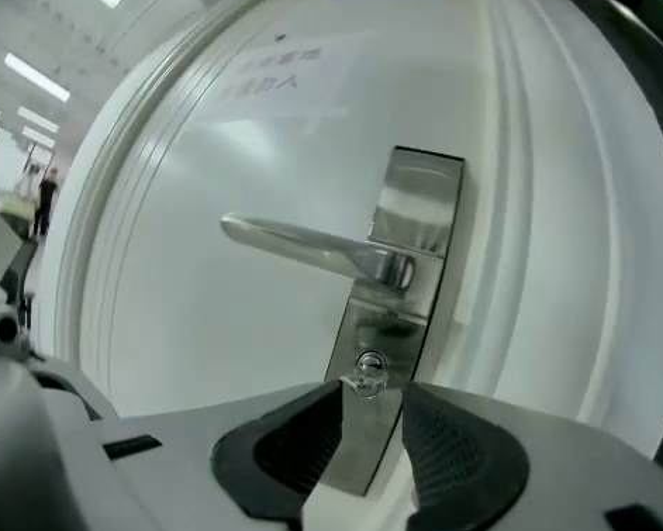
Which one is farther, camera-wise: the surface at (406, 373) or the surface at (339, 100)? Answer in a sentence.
The surface at (339, 100) is further.
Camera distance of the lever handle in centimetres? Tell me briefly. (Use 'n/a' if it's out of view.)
Estimated at 12.2 centimetres.
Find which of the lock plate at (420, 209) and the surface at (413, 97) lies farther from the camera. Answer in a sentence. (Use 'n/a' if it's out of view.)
The farther one is the surface at (413, 97).
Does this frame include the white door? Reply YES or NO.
YES
